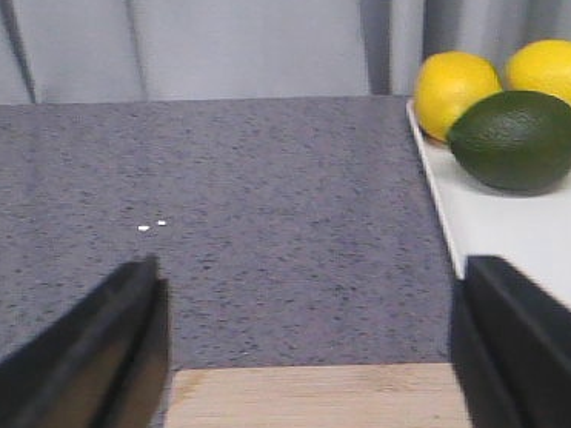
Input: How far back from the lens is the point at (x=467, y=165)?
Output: 49.1 centimeters
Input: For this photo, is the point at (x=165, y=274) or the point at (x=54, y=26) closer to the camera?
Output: the point at (x=165, y=274)
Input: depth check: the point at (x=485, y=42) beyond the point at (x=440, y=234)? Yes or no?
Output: yes
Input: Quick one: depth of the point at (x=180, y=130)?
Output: 59.0 centimeters
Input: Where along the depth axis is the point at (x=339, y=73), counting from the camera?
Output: 62.7 centimeters
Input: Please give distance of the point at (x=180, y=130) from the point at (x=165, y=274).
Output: 17.6 centimeters
